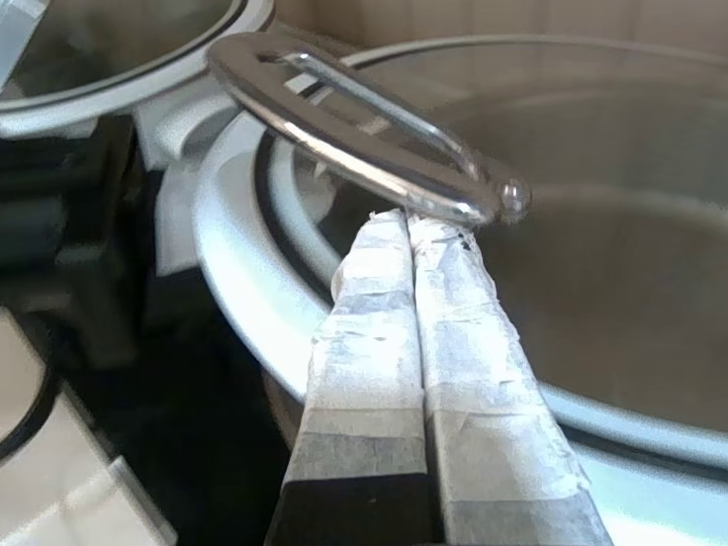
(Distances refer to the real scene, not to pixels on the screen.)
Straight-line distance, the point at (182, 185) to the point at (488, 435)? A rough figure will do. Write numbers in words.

Nineteen centimetres

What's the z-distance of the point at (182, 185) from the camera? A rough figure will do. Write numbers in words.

Twenty-four centimetres

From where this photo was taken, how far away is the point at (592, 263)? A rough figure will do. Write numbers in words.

Thirty-seven centimetres

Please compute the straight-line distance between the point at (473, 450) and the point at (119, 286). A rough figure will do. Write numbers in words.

Seventeen centimetres

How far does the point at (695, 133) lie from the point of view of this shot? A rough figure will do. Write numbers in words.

Thirty-six centimetres

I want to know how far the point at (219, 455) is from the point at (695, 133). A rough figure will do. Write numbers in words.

Thirty-two centimetres

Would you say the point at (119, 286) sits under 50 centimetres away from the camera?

Yes

